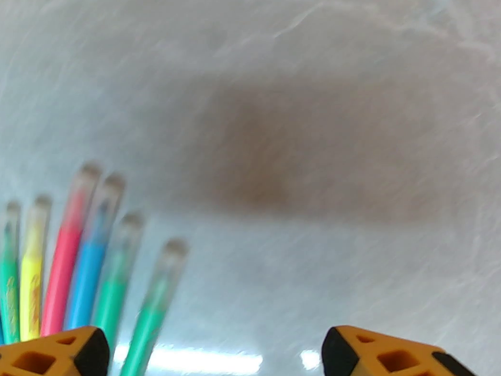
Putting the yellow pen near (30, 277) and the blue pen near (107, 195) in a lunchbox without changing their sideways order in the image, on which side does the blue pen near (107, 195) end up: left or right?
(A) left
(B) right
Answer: B
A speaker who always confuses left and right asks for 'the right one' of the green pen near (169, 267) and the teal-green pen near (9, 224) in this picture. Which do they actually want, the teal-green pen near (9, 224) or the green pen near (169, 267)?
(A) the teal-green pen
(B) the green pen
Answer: A
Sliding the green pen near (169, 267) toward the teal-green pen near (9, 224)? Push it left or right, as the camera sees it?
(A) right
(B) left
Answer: B
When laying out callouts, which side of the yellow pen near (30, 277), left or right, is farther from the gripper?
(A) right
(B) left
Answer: B
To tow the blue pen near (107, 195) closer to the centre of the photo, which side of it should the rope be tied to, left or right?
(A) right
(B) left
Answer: A
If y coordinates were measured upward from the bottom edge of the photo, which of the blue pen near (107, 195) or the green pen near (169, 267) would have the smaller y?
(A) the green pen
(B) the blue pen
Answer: A
